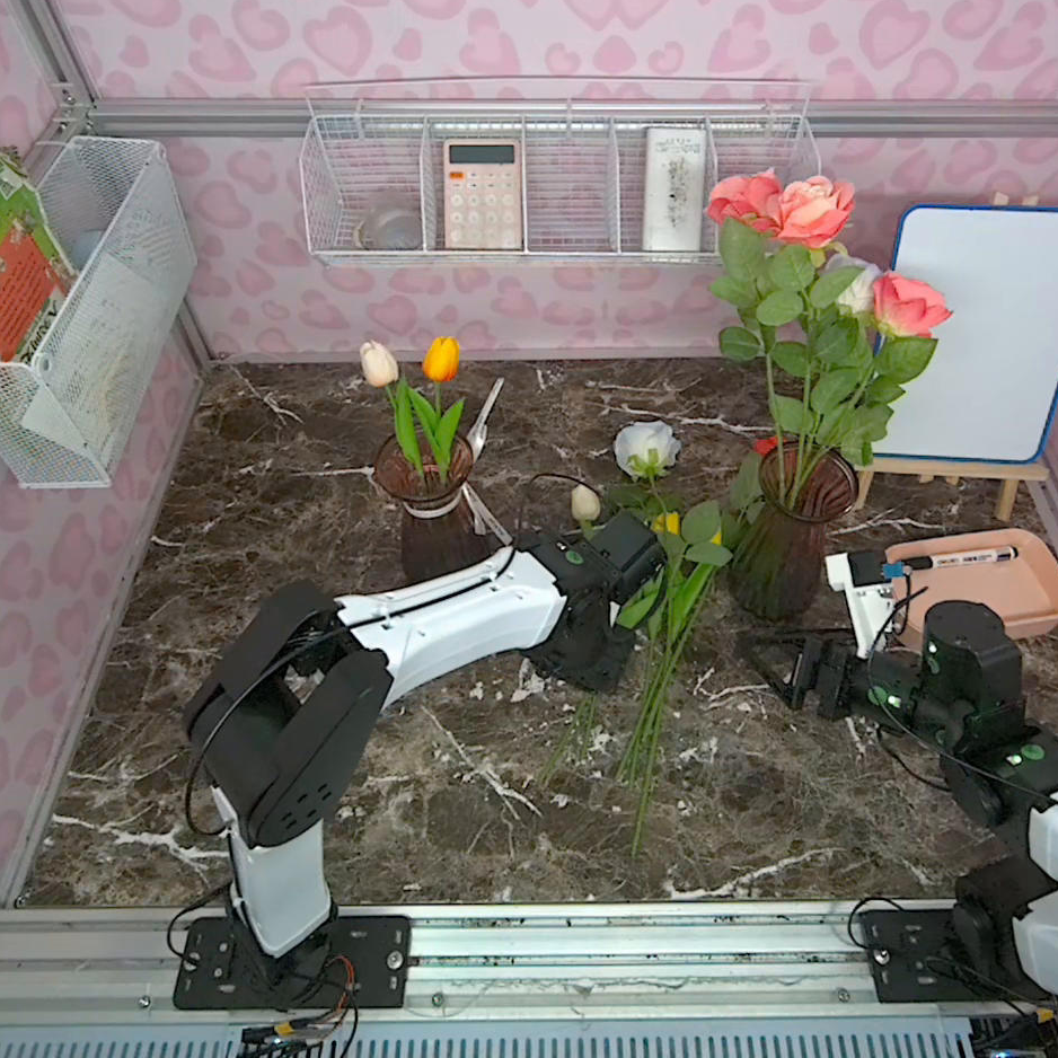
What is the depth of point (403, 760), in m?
0.867
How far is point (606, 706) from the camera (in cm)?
90.1
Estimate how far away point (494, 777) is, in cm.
85.7
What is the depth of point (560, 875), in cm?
79.8
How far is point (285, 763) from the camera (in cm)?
47.0
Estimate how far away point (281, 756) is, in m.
0.472
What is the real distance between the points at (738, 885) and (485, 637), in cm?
42.6
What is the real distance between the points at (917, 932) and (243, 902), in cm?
57.5
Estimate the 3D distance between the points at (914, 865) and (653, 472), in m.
0.489
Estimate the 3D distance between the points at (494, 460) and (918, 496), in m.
0.546
